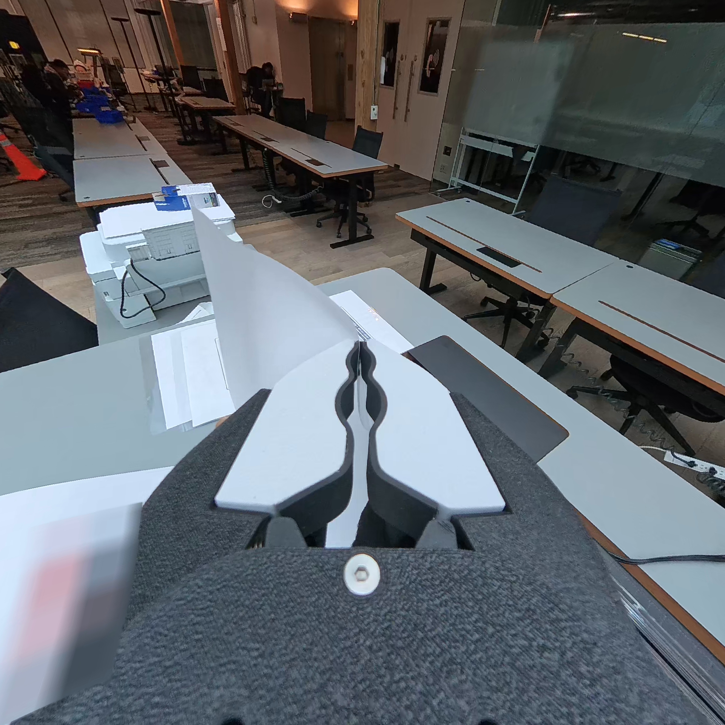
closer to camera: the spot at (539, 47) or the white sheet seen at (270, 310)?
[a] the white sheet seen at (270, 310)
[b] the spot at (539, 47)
a
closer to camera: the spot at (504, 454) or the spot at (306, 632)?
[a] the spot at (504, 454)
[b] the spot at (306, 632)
b
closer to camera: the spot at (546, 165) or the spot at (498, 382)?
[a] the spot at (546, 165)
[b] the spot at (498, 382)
b
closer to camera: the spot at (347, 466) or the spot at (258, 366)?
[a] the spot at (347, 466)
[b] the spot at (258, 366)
a
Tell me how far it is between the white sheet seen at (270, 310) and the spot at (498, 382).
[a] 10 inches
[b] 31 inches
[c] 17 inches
c
